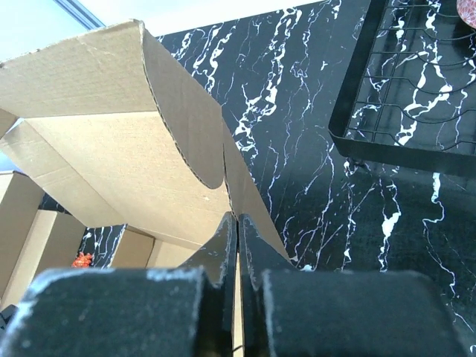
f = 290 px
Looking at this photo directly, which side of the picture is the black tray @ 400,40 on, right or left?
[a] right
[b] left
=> a
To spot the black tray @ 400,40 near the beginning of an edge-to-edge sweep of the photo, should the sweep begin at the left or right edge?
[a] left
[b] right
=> b
